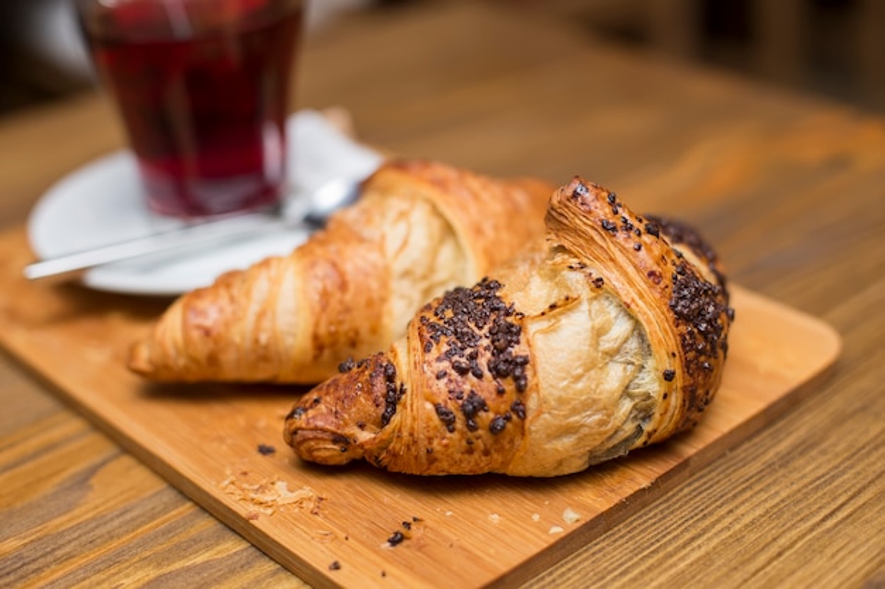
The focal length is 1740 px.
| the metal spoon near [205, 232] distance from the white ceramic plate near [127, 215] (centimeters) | 6.1 |
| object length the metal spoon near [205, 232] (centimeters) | 13.2 |
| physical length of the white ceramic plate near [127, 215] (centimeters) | 14.3 |
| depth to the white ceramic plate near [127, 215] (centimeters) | 70.7 |
